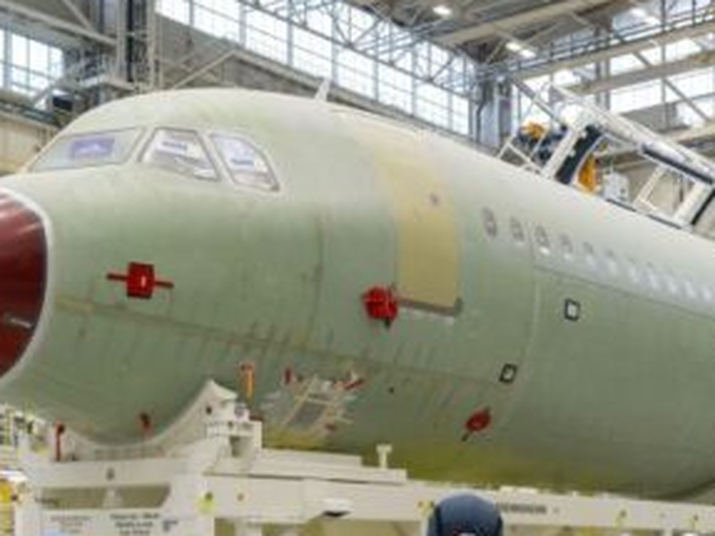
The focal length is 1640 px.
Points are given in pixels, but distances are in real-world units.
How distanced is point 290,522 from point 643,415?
592cm

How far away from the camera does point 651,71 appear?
4754 cm

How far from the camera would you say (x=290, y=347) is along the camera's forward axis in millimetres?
13261

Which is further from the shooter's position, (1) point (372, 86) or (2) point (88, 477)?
(1) point (372, 86)

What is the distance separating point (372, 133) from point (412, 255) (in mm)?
1257

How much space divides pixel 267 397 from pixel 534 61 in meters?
37.7

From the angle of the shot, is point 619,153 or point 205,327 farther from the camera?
point 619,153

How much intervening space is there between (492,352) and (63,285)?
187 inches

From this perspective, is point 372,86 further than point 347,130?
Yes

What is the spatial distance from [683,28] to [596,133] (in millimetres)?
22833

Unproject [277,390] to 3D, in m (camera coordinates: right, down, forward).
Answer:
(-0.66, 1.01, 13.46)

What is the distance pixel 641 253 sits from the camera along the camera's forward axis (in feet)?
57.8

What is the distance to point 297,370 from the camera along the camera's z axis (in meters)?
13.4

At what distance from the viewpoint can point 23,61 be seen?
40.4 meters

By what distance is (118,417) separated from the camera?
1278cm

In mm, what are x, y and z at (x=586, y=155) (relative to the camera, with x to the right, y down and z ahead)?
(3158, -1549, 22942)

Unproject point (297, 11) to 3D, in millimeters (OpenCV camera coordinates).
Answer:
(-1631, -6972, 44543)

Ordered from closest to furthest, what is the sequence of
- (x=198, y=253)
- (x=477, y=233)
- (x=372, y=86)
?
(x=198, y=253), (x=477, y=233), (x=372, y=86)

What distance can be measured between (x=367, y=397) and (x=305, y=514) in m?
1.51

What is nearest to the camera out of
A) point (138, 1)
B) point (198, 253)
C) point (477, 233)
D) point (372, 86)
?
point (198, 253)

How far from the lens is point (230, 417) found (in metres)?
12.6

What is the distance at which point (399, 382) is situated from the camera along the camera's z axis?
14.3 meters

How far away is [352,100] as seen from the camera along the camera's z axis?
45.0 metres
